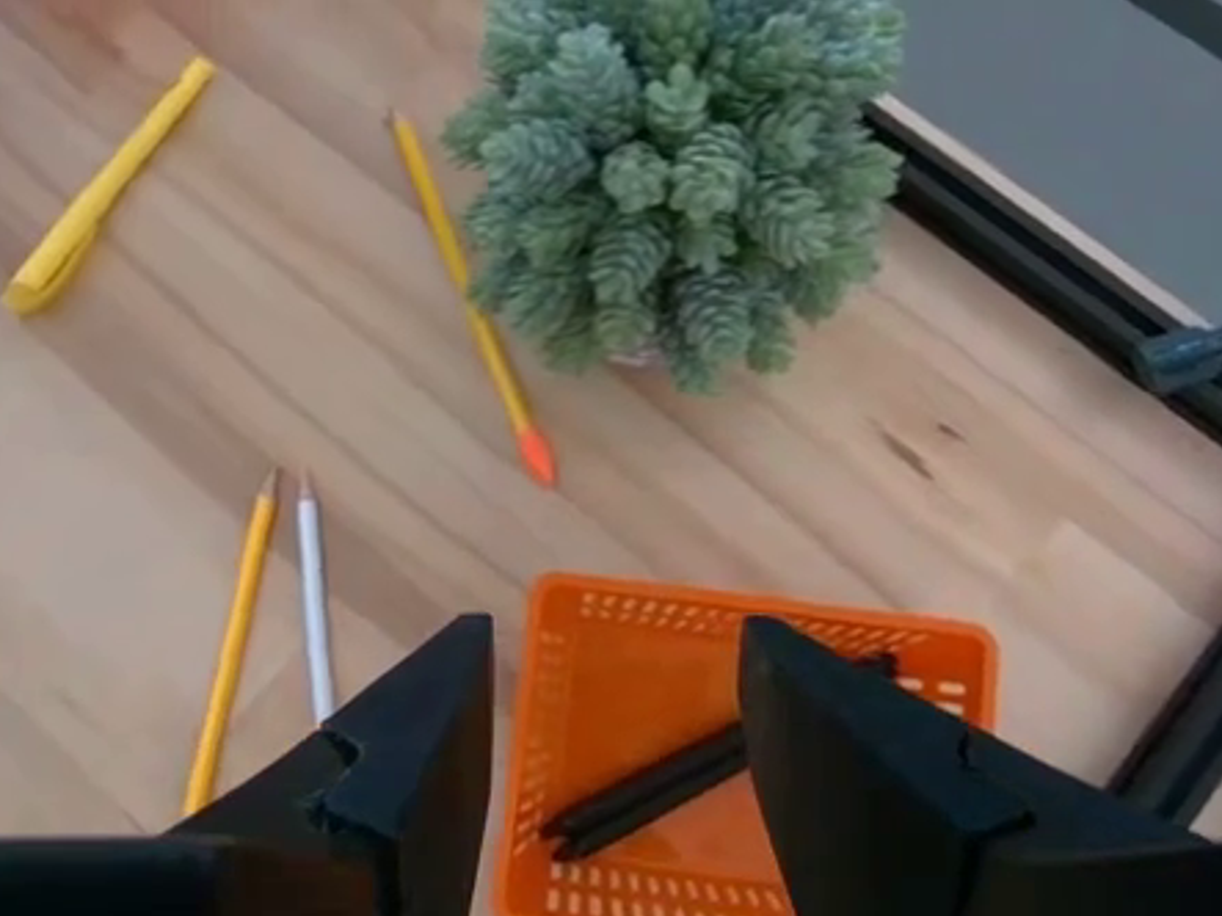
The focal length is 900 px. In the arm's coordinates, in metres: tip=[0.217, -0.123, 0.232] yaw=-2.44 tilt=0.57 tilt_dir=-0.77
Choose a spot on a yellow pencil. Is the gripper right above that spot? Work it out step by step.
Yellow pencil: at (533, 448)
Where the gripper would land: (611, 677)
Error right in the image ≈ -0.029 m
Error up in the image ≈ 0.088 m
Image right, in the arm's axes = (cos(yaw), sin(yaw)) = (cos(-2.44), sin(-2.44)) = (-0.764, -0.645)
Image up, in the arm's axes = (-sin(yaw), cos(yaw)) = (0.645, -0.764)
Move = error right * image right + error up * image up = -0.029 * (-0.764, -0.645) + 0.088 * (0.645, -0.764) = (0.079, -0.049) m
Goal = tip + move = (0.217, -0.123) + (0.079, -0.049) = (0.296, -0.172) m
Length of the move = sqrt(0.079^2 + (-0.049)^2) = 0.093 m
Lined up (within 0.02 m)? 0.093 >= 0.02, so no
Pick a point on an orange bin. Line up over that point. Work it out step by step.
Orange bin: at (633, 644)
Where the gripper would land: (611, 677)
Error right in the image ≈ 0.009 m
Error up in the image ≈ 0.012 m
Image right, in the arm's axes = (cos(yaw), sin(yaw)) = (cos(-2.44), sin(-2.44)) = (-0.764, -0.645)
Image up, in the arm's axes = (-sin(yaw), cos(yaw)) = (0.645, -0.764)
Move = error right * image right + error up * image up = 0.009 * (-0.764, -0.645) + 0.012 * (0.645, -0.764) = (0.001, -0.015) m
Goal = tip + move = (0.217, -0.123) + (0.001, -0.015) = (0.218, -0.138) m
Length of the move = sqrt(0.001^2 + (-0.015)^2) = 0.015 m
Lined up before the move (within 0.02 m)? 0.015 < 0.02, so yes
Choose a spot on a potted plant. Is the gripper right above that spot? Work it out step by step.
Potted plant: at (674, 213)
Where the gripper would land: (611, 677)
Error right in the image ≈ 0.020 m
Error up in the image ≈ 0.129 m
Image right, in the arm's axes = (cos(yaw), sin(yaw)) = (cos(-2.44), sin(-2.44)) = (-0.764, -0.645)
Image up, in the arm's axes = (-sin(yaw), cos(yaw)) = (0.645, -0.764)
Move = error right * image right + error up * image up = 0.020 * (-0.764, -0.645) + 0.129 * (0.645, -0.764) = (0.068, -0.111) m
Goal = tip + move = (0.217, -0.123) + (0.068, -0.111) = (0.285, -0.234) m
Length of the move = sqrt(0.068^2 + (-0.111)^2) = 0.130 m
Lined up (within 0.02 m)? 0.130 >= 0.02, so no
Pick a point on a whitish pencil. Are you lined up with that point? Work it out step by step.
Whitish pencil: at (307, 495)
Where the gripper would land: (611, 677)
Error right in the image ≈ -0.120 m
Error up in the image ≈ 0.072 m
Image right, in the arm's axes = (cos(yaw), sin(yaw)) = (cos(-2.44), sin(-2.44)) = (-0.764, -0.645)
Image up, in the arm's axes = (-sin(yaw), cos(yaw)) = (0.645, -0.764)
Move = error right * image right + error up * image up = -0.120 * (-0.764, -0.645) + 0.072 * (0.645, -0.764) = (0.138, 0.022) m
Goal = tip + move = (0.217, -0.123) + (0.138, 0.022) = (0.355, -0.101) m
Length of the move = sqrt(0.138^2 + 0.022^2) = 0.140 m
Lined up (within 0.02 m)? 0.140 >= 0.02, so no
